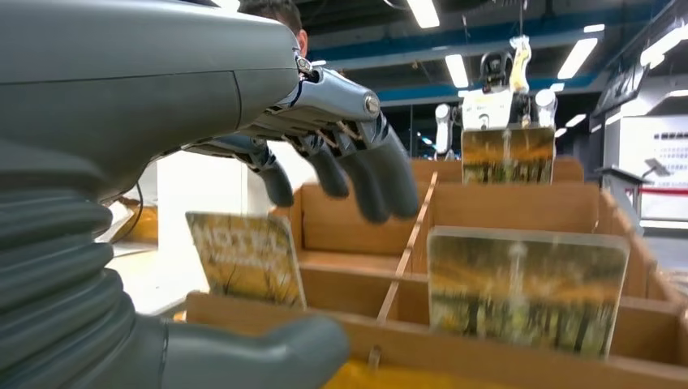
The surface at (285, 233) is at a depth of 5.1 inches.
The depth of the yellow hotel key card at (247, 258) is 5.6 inches.
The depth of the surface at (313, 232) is 10.2 inches.
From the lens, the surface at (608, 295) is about 3.8 inches away.
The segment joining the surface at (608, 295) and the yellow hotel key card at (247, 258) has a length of 4.8 inches.
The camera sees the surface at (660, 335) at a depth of 4.4 inches.
